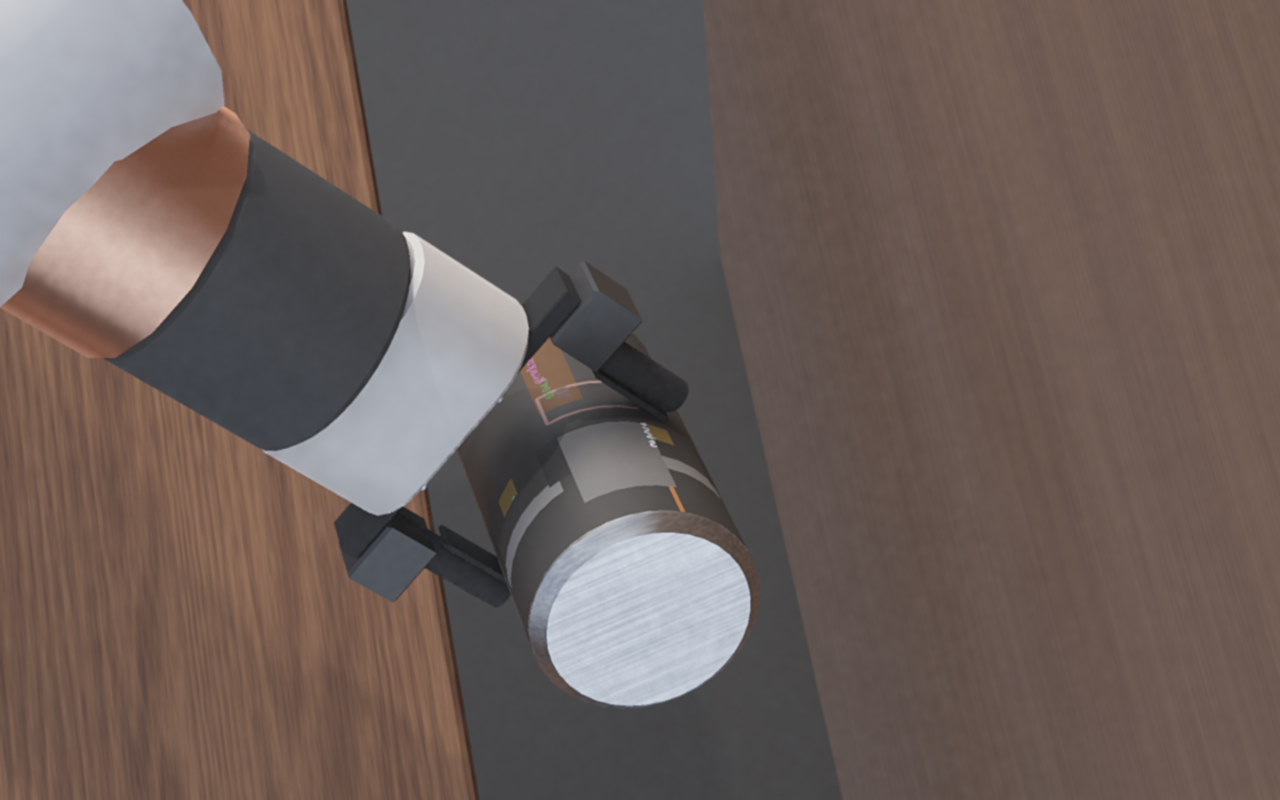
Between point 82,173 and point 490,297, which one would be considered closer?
point 82,173

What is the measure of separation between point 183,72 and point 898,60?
0.34 metres

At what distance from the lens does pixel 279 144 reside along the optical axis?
106.4cm

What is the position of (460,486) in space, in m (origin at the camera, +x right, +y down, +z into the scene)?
(-0.126, 0.061, 2.023)

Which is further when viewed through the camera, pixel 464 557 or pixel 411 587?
pixel 411 587

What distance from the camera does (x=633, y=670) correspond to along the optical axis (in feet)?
2.63

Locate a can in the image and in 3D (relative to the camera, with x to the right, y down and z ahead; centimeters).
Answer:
(609, 537), at (-0.8, 3.7, 77.9)

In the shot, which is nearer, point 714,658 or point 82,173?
point 82,173

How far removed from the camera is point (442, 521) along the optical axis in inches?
79.20

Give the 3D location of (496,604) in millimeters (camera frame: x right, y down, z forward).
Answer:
(-42, 60, 850)

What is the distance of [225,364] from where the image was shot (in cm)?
75.0

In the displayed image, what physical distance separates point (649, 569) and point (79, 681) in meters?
0.27

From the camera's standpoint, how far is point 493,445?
0.84m

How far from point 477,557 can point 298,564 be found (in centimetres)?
16.4

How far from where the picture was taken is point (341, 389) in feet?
2.50

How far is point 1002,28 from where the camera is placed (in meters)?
0.78

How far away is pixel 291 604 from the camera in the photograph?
983mm

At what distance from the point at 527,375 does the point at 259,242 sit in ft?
0.42
